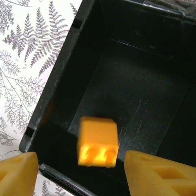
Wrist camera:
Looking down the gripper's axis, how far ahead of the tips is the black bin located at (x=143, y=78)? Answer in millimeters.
Around 96 millimeters.
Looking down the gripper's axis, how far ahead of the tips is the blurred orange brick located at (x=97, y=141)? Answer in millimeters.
Around 36 millimeters.
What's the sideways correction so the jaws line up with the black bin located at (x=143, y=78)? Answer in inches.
2.7 inches right.
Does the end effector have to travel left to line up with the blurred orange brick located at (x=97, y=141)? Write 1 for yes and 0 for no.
0
